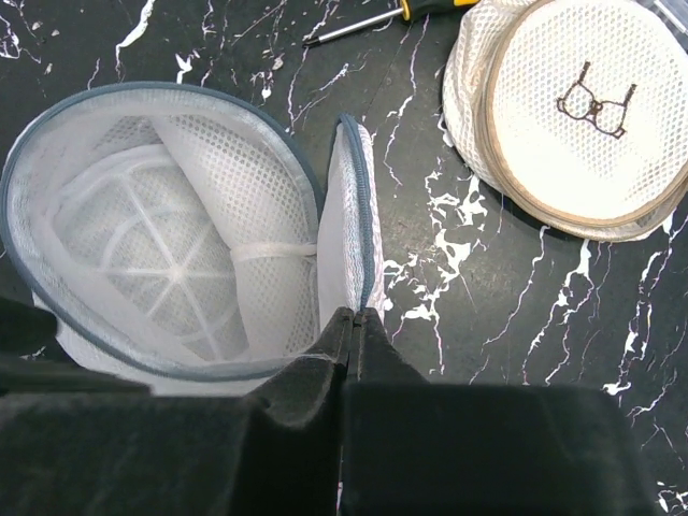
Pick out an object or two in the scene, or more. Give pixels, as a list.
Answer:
- white mesh laundry bag [61, 323]
- screwdriver [373, 22]

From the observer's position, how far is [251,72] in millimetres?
325

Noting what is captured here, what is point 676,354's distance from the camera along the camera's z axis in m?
0.342

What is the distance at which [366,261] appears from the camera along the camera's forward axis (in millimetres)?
147

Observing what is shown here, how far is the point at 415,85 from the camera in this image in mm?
332

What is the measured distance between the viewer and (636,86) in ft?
1.022

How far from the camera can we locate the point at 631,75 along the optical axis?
311mm

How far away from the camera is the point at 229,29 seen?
32.5 centimetres

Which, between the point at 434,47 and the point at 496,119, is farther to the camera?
the point at 434,47

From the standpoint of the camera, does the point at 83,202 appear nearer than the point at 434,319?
Yes

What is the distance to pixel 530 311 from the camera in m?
0.336

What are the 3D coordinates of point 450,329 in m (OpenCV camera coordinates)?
(0.078, 0.052, 0.333)

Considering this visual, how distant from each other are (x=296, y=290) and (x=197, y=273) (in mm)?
73

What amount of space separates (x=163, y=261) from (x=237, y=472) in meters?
0.275

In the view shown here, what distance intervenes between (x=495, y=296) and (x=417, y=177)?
103 millimetres

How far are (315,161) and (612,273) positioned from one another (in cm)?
23.8

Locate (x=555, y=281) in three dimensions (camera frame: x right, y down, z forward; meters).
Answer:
(0.158, 0.017, 0.337)
